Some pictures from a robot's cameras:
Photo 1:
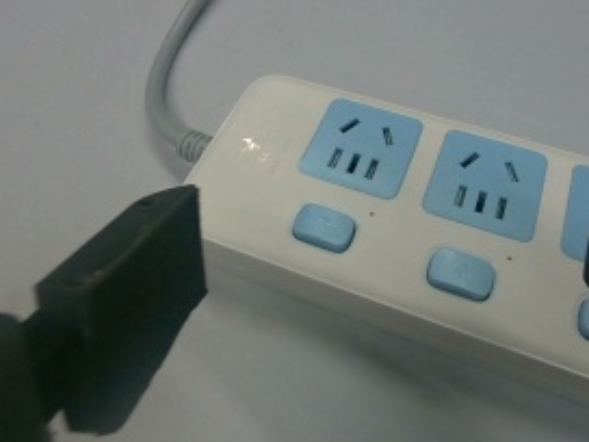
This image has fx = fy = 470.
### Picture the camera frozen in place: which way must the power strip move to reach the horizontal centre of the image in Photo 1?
Left.

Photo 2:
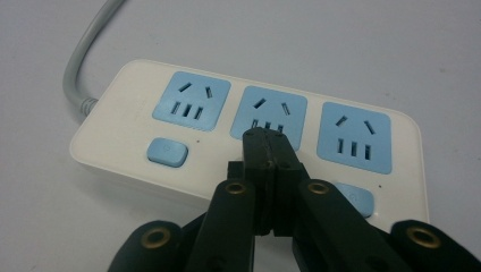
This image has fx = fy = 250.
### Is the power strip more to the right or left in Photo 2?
Left.

